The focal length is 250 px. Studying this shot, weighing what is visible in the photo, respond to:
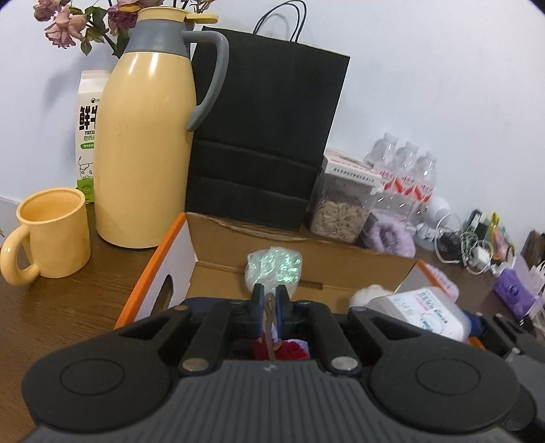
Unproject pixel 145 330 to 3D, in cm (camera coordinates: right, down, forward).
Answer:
(-4.6, 3.8, 8.0)

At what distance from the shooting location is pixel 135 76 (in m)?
0.222

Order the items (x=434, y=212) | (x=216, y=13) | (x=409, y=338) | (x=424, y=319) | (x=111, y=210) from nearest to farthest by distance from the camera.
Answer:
(x=409, y=338), (x=424, y=319), (x=111, y=210), (x=216, y=13), (x=434, y=212)

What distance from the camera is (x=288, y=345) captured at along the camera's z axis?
7.49 inches

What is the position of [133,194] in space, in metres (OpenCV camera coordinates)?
(-0.169, -0.041, 0.279)

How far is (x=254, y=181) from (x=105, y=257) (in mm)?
273

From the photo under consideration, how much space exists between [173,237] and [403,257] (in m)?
0.300

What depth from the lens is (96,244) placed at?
0.295 metres

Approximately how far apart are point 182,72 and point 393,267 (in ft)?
1.256

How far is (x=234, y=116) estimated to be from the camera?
396 mm

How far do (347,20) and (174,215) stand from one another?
52.3 cm

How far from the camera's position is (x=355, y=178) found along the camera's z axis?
1.287ft

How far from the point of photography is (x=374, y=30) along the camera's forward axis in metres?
0.400

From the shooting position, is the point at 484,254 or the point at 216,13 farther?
the point at 484,254

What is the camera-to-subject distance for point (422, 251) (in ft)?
1.824

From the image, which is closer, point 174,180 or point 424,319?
point 424,319

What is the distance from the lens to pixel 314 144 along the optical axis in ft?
1.339

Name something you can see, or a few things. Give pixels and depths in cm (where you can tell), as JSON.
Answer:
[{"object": "thin brown cord", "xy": [270, 306]}, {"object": "open cardboard box", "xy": [224, 238], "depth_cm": 30.3}, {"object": "swab box", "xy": [422, 313], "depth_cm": 15.2}, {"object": "seed jar", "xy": [340, 208], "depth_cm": 45.3}, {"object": "shiny green packet", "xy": [274, 267], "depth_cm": 26.9}, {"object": "yellow thermos jug", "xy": [143, 146], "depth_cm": 25.8}]
